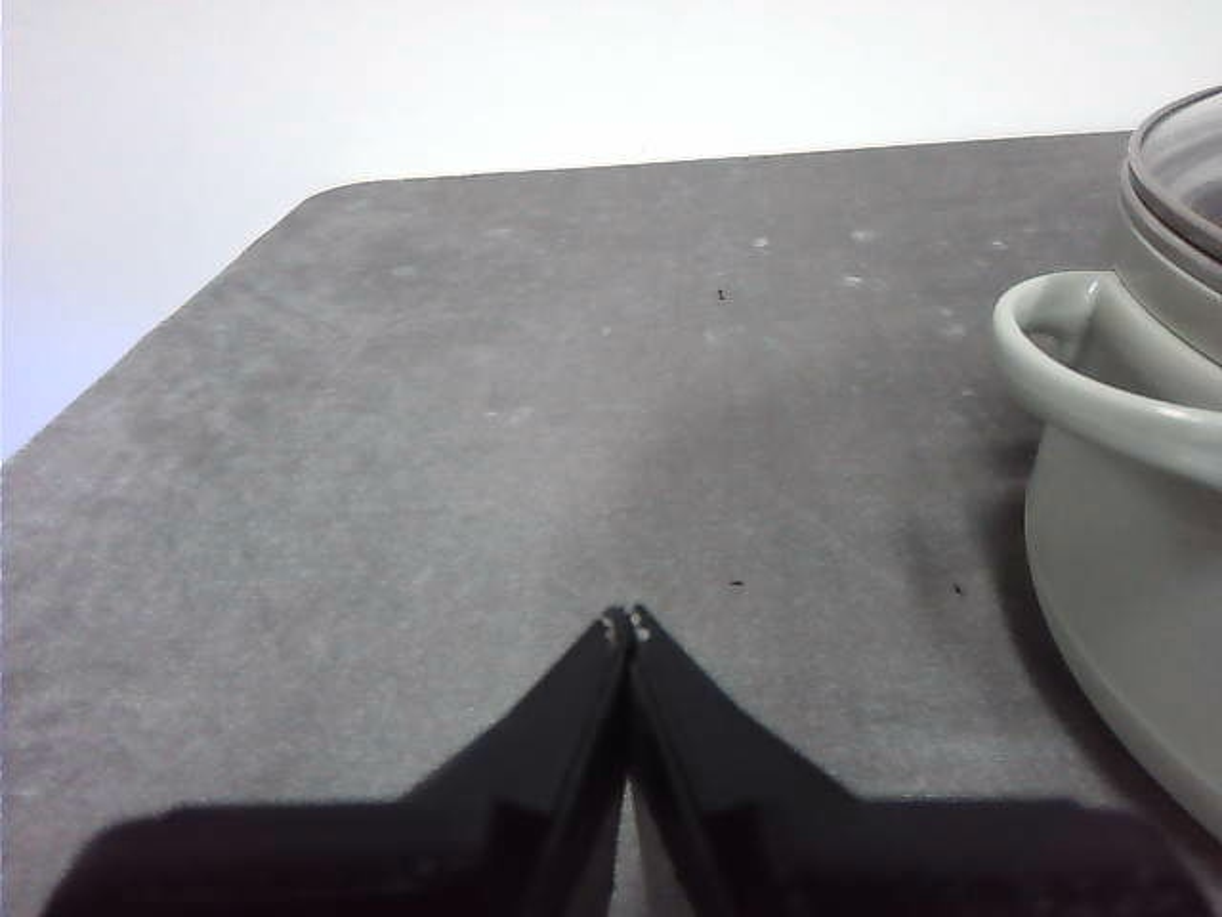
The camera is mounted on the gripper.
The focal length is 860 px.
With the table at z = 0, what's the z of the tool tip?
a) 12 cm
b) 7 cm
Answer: a
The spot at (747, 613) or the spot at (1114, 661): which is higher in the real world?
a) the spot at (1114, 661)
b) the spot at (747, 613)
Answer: a
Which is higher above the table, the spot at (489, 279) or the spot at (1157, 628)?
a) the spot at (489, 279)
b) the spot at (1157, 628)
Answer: b
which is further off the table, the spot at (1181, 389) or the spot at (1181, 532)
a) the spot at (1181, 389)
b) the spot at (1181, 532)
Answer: a
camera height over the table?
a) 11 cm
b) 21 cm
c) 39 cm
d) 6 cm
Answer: b
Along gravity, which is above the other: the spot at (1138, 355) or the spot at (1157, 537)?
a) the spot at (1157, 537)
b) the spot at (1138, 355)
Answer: b
